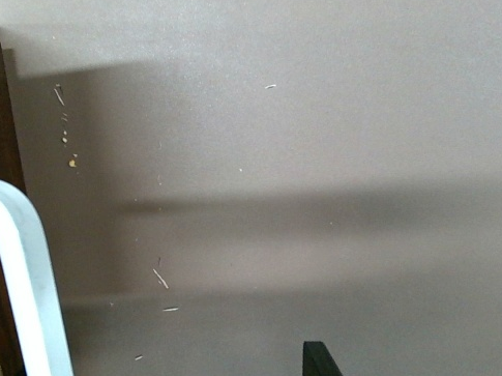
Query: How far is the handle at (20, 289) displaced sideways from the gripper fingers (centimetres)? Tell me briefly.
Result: 4.3 cm to the left, more or less.
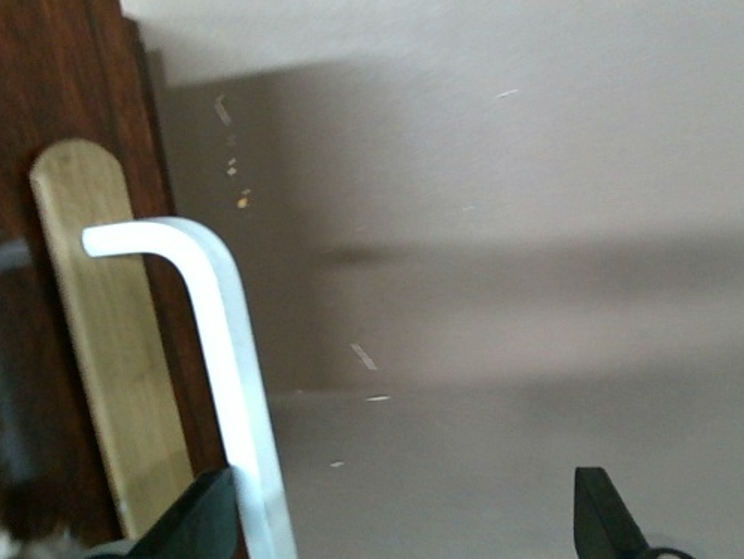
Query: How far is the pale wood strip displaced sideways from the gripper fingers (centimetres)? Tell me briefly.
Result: 8.0 cm to the left, more or less.
